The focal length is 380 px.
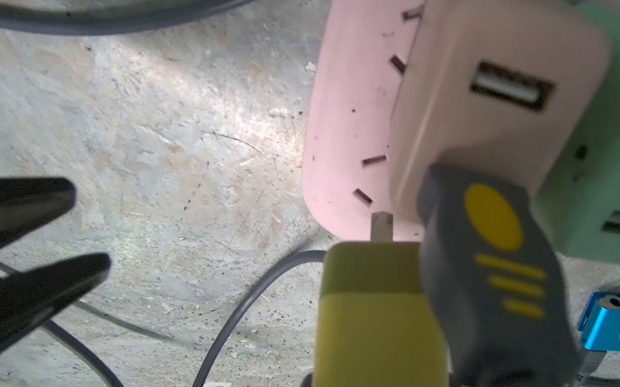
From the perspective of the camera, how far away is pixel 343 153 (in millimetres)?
114

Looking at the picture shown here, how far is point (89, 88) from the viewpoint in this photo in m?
0.149

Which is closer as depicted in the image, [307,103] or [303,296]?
[307,103]

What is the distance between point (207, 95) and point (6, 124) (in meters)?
0.078

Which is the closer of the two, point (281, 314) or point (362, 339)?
point (362, 339)

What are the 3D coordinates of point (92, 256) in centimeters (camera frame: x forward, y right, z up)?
(9.3, -4.6, -1.3)

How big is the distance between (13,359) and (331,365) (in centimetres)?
25.4

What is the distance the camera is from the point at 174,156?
16.0 cm

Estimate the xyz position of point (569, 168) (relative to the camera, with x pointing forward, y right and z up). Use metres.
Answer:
(0.063, 0.049, 0.004)

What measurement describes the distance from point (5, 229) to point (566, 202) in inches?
4.67

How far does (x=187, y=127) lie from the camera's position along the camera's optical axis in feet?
0.498

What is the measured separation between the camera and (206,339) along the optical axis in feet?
0.741

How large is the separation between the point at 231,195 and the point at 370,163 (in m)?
0.074

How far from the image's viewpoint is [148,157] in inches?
6.38

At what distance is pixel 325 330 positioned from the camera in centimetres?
7.5

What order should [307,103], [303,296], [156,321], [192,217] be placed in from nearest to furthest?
1. [307,103]
2. [192,217]
3. [303,296]
4. [156,321]

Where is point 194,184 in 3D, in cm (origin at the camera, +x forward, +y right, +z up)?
(16.7, -4.6, 0.4)

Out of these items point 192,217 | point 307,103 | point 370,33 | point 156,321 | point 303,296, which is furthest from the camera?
point 156,321

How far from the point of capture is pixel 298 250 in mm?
181

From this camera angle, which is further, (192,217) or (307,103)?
(192,217)

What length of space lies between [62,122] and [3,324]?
0.327ft

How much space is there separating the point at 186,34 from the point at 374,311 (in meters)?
0.106

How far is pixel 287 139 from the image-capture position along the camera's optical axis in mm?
150
